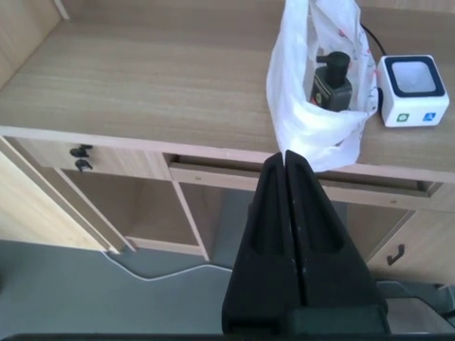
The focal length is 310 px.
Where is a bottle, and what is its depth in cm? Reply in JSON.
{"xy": [332, 86], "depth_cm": 40.7}
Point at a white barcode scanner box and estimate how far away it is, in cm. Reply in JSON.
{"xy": [409, 81], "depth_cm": 46.9}
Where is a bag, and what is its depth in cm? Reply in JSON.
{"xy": [317, 132], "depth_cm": 37.4}
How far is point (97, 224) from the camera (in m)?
0.87
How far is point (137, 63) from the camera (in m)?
0.57
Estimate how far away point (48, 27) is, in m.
0.62
